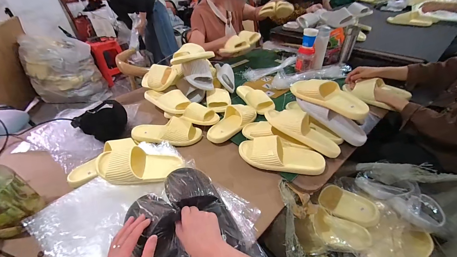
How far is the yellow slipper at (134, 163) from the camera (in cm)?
57.8
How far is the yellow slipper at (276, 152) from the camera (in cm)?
61.8
